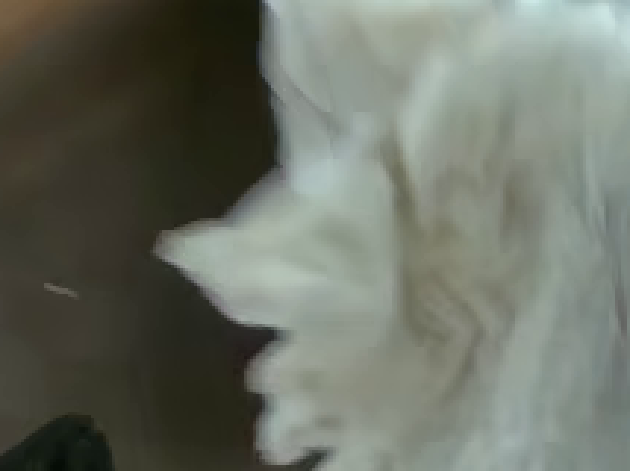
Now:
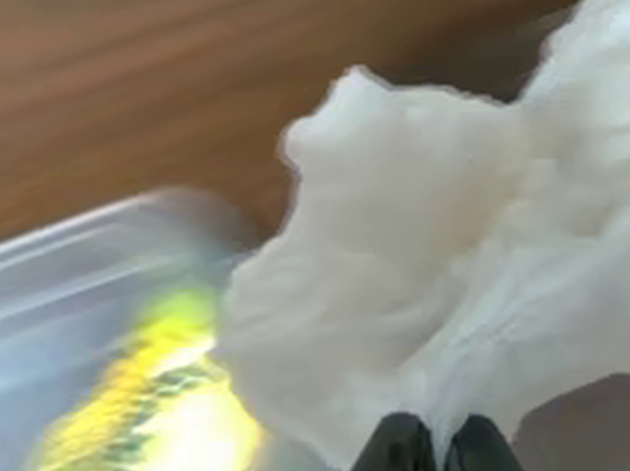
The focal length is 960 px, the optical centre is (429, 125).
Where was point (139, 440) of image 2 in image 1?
out of view
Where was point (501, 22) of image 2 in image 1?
out of view
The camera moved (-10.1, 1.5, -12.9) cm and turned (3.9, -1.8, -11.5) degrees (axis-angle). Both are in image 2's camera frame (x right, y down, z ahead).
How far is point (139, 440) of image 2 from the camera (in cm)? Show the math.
Same point in image 1: out of view, so can't triangulate
Depth by eye: about 25.0 cm
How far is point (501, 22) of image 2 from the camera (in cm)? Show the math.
Same point in image 1: out of view, so can't triangulate
Depth by eye: about 30.7 cm
